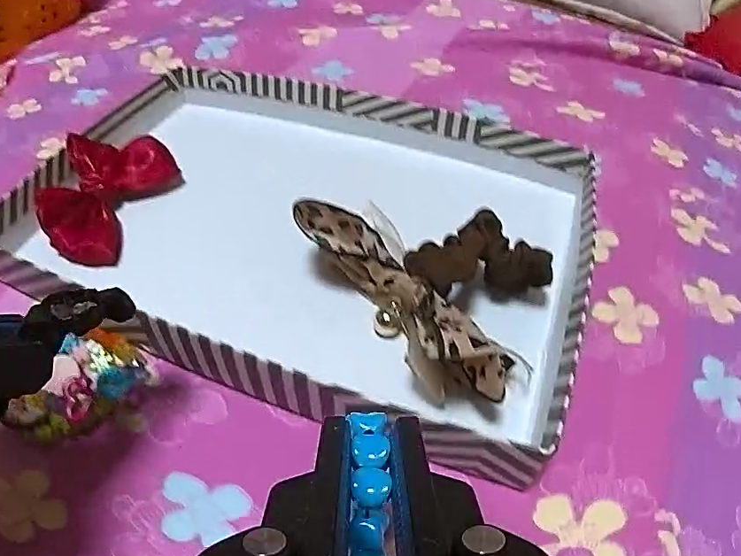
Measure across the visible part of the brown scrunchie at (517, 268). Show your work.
Actual size ≈ 7.0 cm
Edges: (407, 254), (544, 249)
Size in the image = sqrt((544 - 407)^2 + (254 - 249)^2) = 137 px
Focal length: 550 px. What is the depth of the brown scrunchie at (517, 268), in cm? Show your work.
Depth = focal length * actual size / size in the image = 550 * 7.0 / 137 = 28.1 cm
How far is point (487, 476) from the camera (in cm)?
21.3
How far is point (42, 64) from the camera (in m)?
0.499
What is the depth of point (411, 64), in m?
0.499
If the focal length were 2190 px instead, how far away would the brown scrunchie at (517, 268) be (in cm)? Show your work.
Depth = focal length * actual size / size in the image = 2190 * 7.0 / 137 = 111.9 cm
